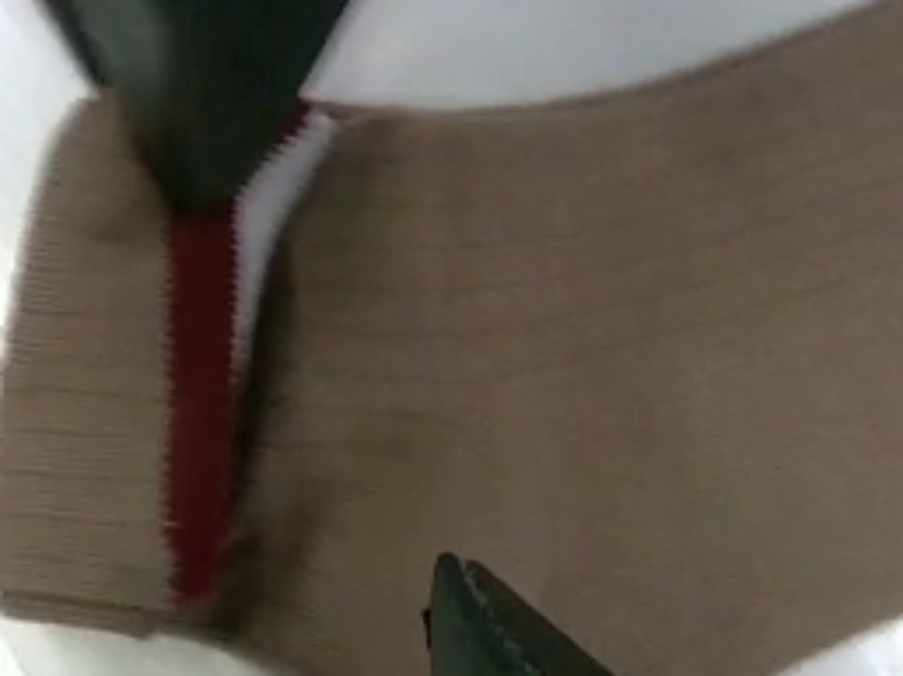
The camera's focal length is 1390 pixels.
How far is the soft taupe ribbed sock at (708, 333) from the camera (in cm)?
18.2
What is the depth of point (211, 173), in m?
0.17
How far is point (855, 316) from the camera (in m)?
0.17
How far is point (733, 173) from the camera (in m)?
0.18
